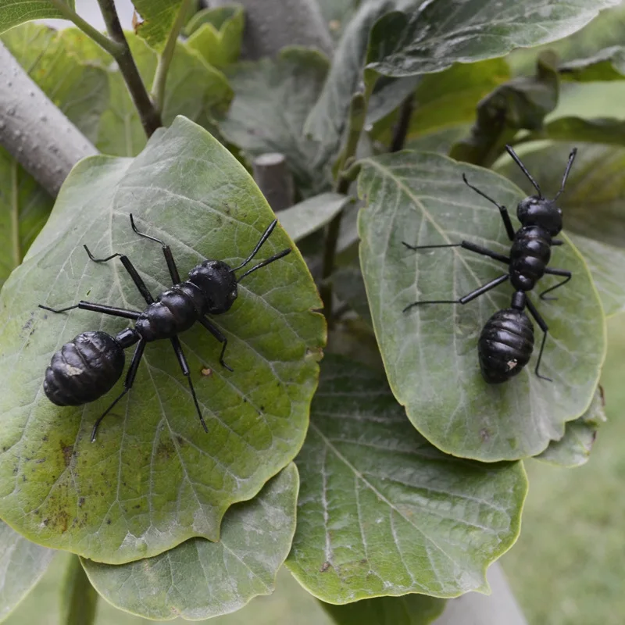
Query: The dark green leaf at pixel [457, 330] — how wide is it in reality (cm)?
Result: About 8.6 cm, judging by the image.
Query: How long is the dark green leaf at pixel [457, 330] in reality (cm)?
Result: About 13.1 cm.
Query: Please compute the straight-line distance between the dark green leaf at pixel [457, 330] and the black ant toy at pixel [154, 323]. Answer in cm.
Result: Straight line: 12.1 cm.
